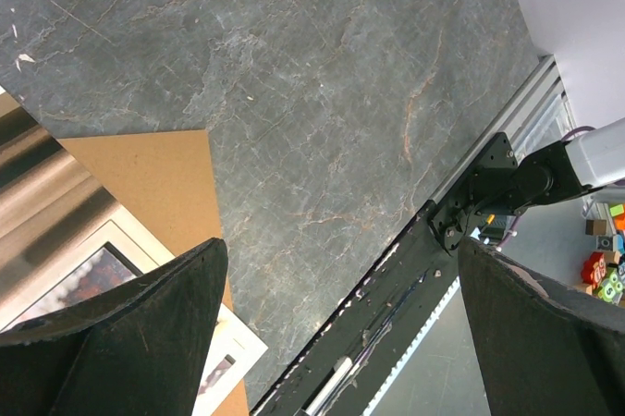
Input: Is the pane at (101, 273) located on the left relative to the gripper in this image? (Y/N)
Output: Y
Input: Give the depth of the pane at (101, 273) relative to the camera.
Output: 29.1 cm
